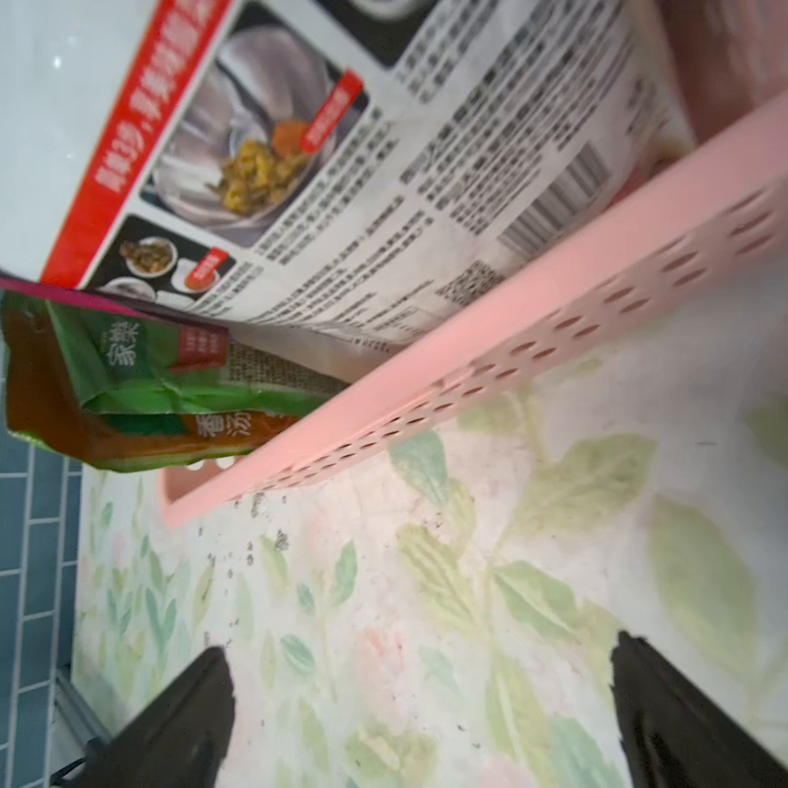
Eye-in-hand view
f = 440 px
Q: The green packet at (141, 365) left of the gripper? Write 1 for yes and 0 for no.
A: 1
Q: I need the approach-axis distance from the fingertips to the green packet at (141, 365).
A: 8.5 cm
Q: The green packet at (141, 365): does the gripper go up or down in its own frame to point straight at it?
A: up
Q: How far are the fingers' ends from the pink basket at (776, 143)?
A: 10.5 cm
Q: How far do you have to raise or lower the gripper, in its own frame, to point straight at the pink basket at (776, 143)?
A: 9.1 cm up
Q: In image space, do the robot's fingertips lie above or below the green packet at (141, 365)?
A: below
